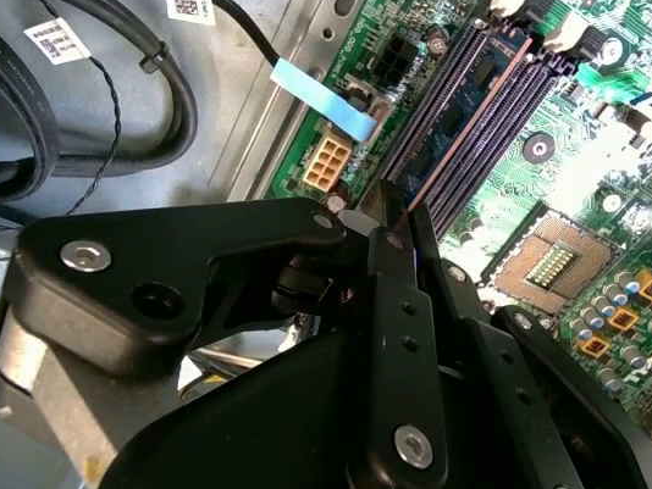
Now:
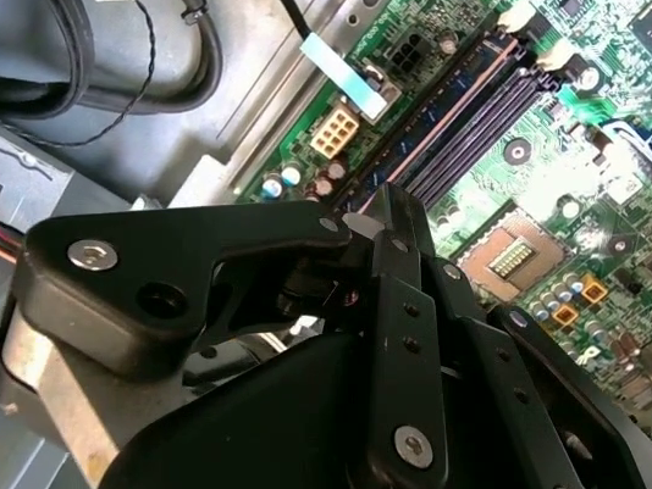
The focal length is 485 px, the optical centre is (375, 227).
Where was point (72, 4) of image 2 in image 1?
[17, 75]
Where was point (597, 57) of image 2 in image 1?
[617, 25]
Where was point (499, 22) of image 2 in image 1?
[492, 6]
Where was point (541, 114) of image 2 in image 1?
[560, 101]
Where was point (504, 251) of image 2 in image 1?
[542, 259]
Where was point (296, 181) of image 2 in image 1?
hidden
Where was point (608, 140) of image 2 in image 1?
[645, 118]
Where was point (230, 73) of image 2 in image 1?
[207, 115]
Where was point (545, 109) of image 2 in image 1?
[563, 94]
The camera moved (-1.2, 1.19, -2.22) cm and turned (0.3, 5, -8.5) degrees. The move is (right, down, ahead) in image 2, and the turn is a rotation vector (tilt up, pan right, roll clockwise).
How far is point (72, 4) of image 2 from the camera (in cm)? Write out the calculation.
Match in image 1: (17, 75)
Lens distortion: small
Without the rotation = (17, 75) rotated by (-0.3, -5, 8.5) degrees = (-23, 9)
Parallax in x = -23 - 72 = -95 px
Pixels from centre = -23 - 375 = -398 px
Depth = (focal length * move right - pixels from centre * move ahead) / parallax = (485 * (-1.2) - (-398) * (-2.22)) / (-95) = (-582 - 883.56) / (-95) = -1465.56 / (-95) = 15.4 cm
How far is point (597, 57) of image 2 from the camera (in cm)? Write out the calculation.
Match in image 1: (617, 25)
Lens distortion: small
Without the rotation = (617, 25) rotated by (-0.3, -5, 8.5) degrees = (591, 69)
Parallax in y = 69 - 57 = 12 px
Pixels from centre = 69 - 227 = -158 px
Depth = (focal length * move down - pixels from centre * move ahead) / parallax = (485 * 1.19 - (-158) * (-2.22)) / 12 = (577.15 - 350.76) / 12 = 226.39 / 12 = 18.9 cm
